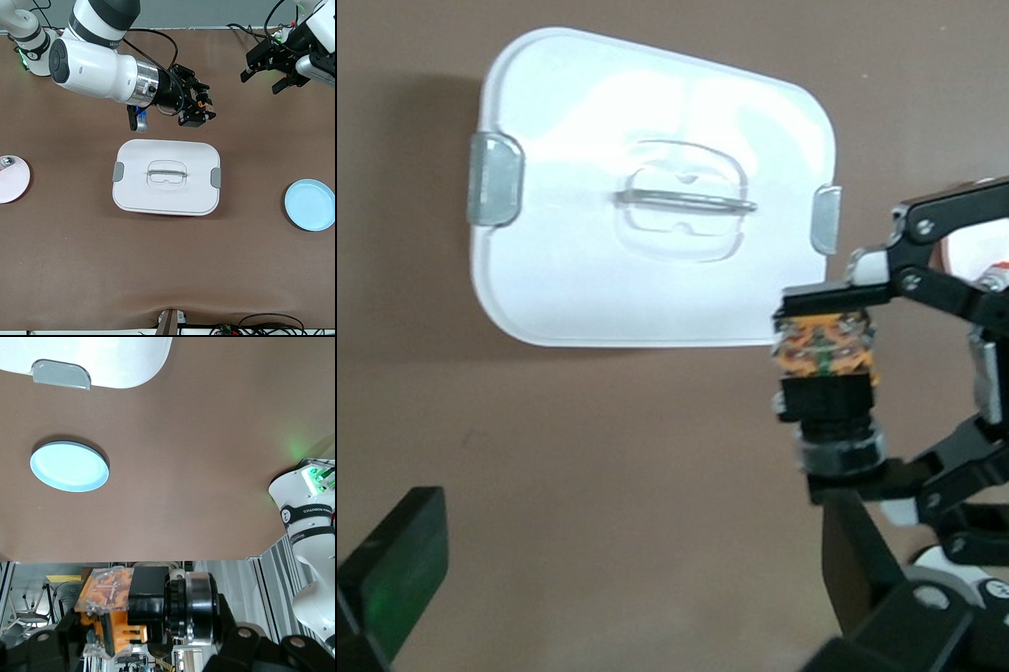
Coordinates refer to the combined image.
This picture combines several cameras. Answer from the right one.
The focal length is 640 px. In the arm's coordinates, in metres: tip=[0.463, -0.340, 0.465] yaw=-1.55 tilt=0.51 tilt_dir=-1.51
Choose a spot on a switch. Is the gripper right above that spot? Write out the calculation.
Switch: at (826, 343)
Where the gripper would land: (408, 326)
Error right in the image: about 0.082 m
Error up in the image: about 0.036 m (measured parallel to the ground, though from here the point appears below the landing spot)
Image right, in the arm's axes = (cos(yaw), sin(yaw)) = (cos(-1.55), sin(-1.55)) = (0.021, -1.000)
Image up, in the arm's axes = (-sin(yaw), cos(yaw)) = (1.000, 0.021)
Move = error right * image right + error up * image up = 0.082 * (0.021, -1.000) + 0.036 * (1.000, 0.021) = (0.038, -0.081) m
New position = tip + move = (0.463, -0.340) + (0.038, -0.081) = (0.501, -0.421) m
Length of the move = sqrt(0.038^2 + (-0.081)^2) = 0.089 m
Lined up (within 0.02 m)? 0.089 >= 0.02, so no
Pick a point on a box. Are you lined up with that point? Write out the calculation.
Box: at (638, 212)
Where the gripper would land: (408, 326)
Error right in the image: about 0.158 m
Error up in the image: about 0.095 m
Image right, in the arm's axes = (cos(yaw), sin(yaw)) = (cos(-1.55), sin(-1.55)) = (0.021, -1.000)
Image up, in the arm's axes = (-sin(yaw), cos(yaw)) = (1.000, 0.021)
Move = error right * image right + error up * image up = 0.158 * (0.021, -1.000) + 0.095 * (1.000, 0.021) = (0.098, -0.156) m
New position = tip + move = (0.463, -0.340) + (0.098, -0.156) = (0.561, -0.496) m
Length of the move = sqrt(0.098^2 + (-0.156)^2) = 0.184 m
Lined up (within 0.02 m)? 0.184 >= 0.02, so no
